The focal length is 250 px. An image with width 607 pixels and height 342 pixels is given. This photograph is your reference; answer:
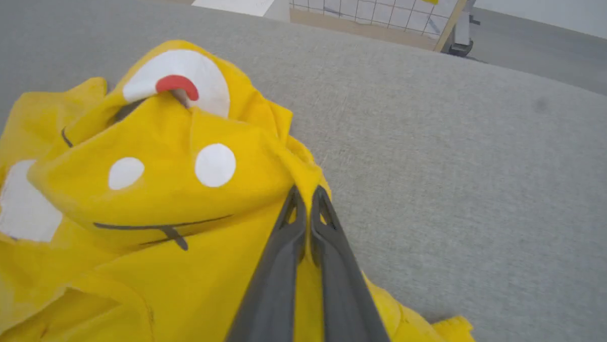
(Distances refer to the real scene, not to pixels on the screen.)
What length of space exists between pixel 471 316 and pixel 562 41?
3.238 ft

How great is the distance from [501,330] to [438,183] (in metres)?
0.10

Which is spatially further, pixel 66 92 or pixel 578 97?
pixel 578 97

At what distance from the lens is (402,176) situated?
7.45 inches

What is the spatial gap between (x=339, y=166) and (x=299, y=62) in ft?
0.39

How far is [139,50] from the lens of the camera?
0.836 feet

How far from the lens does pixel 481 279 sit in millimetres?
157

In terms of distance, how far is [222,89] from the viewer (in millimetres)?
148

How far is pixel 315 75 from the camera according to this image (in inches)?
9.35

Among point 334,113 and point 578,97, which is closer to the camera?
point 334,113

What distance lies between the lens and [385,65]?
0.25 meters

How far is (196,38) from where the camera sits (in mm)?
264

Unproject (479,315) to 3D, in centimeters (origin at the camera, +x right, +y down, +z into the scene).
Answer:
(10.6, 8.7, 14.9)

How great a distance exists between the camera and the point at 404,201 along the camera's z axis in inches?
7.16

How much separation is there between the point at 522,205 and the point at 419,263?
9.0 centimetres

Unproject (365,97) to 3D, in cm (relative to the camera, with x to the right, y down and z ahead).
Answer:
(5.6, -6.6, 22.4)

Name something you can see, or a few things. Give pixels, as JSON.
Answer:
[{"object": "yellow fabric", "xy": [177, 200]}]

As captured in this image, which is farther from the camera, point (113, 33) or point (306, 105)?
point (113, 33)
